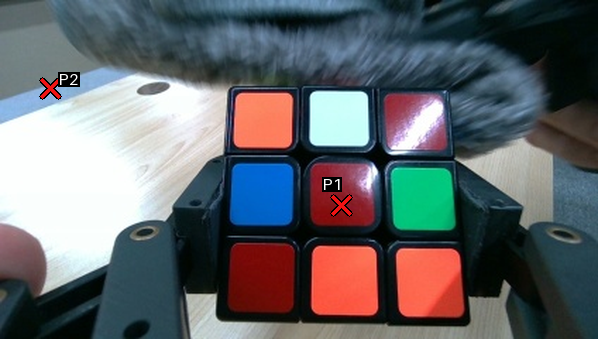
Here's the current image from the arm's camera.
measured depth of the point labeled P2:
1.371 m.
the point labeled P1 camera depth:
0.080 m.
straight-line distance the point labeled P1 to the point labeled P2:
1.759 m.
